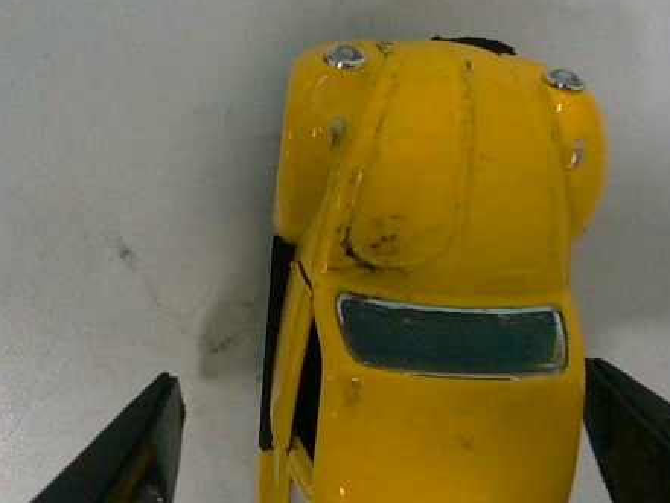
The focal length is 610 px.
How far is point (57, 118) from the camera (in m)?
0.096
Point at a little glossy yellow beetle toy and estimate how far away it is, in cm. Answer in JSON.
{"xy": [440, 179], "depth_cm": 7.6}
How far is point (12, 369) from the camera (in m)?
0.104
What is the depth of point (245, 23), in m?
0.096
